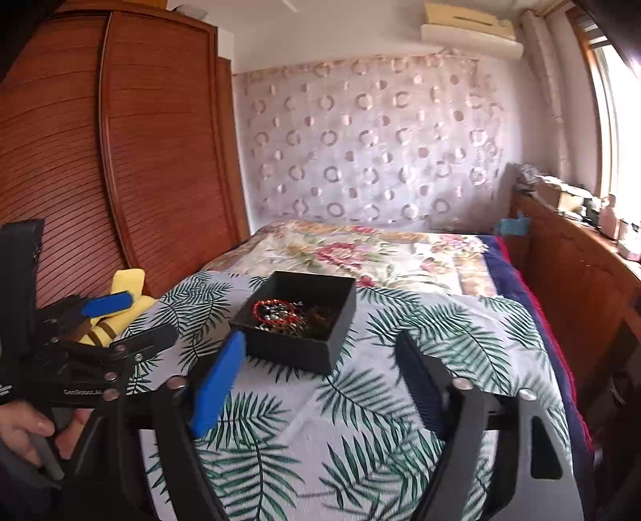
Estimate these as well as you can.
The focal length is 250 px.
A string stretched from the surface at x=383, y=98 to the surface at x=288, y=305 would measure 198 centimeters.
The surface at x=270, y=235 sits 139 centimeters from the camera.
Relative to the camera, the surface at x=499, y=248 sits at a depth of 110 centimeters.
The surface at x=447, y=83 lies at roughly 134 centimeters from the camera.
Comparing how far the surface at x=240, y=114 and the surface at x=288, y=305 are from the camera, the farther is the surface at x=240, y=114.
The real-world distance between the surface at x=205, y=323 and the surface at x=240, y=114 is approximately 232 centimeters.
